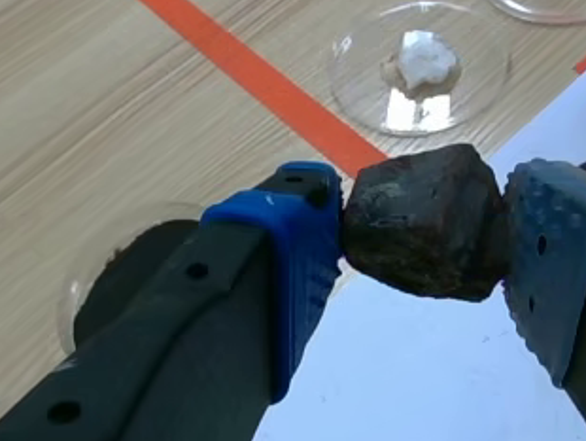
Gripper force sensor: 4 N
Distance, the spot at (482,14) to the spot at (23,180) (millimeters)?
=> ~253 millimeters
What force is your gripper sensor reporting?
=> The gripper force sensor reports 4 N.
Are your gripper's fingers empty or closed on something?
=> They are closed on something.
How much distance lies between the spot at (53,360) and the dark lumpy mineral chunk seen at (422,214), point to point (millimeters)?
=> ~250 millimeters
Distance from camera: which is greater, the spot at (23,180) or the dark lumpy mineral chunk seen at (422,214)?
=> the spot at (23,180)
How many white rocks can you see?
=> There is one white rock in view.
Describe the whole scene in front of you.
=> A gripper with blue fingertips holds a dark, rough rock above a wood-grain surface and a white sheet. Clear round dishes sit on the surface, one with a whitish lump in it and another with something dark. An orange-red strip runs diagonally across the surface.
